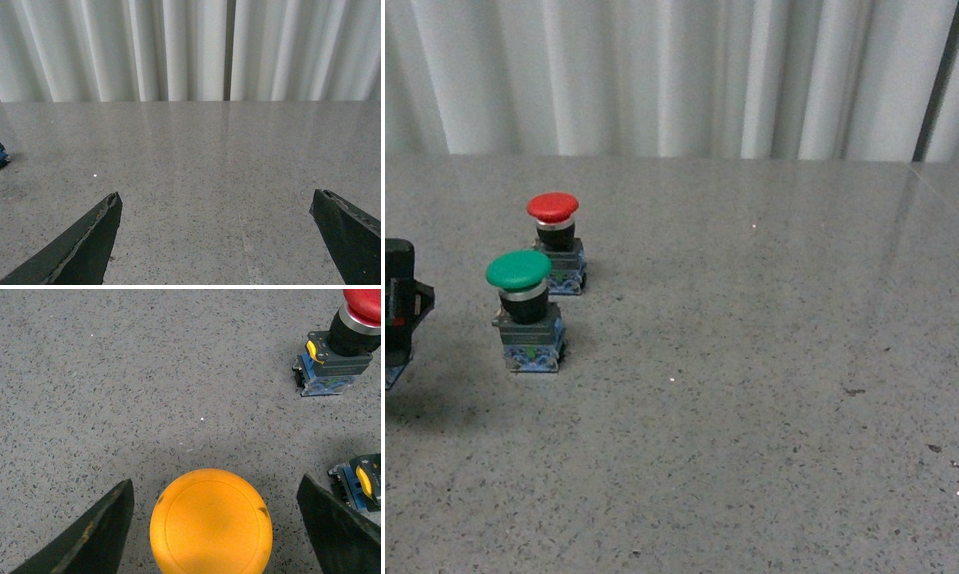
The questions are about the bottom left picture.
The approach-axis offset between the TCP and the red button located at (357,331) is 6 centimeters.
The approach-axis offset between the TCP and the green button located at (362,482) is 1 centimeter.
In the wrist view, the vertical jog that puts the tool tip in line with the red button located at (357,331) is 5 centimeters up.
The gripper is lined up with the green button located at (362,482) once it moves 8 centimeters to the right and 1 centimeter down.
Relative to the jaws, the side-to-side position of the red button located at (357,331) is 8 centimeters to the right.
